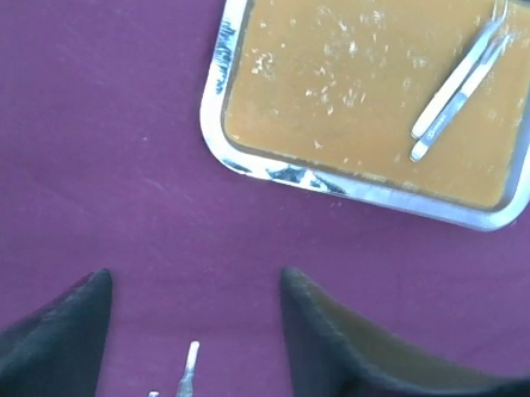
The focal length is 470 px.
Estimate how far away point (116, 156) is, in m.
0.304
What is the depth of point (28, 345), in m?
0.086
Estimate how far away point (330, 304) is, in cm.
11.0
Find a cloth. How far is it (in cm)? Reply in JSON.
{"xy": [86, 172], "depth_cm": 30.2}
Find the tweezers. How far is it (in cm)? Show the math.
Pixel: (497, 47)
Edges: (414, 160), (506, 35)
Size in the image = √((506 − 414)² + (160 − 35)²) = 155 px
Physical size ≈ 11.7 cm
Depth = focal length × physical size ÷ size in the image = 470 × 11.7 ÷ 155 = 35.5 cm
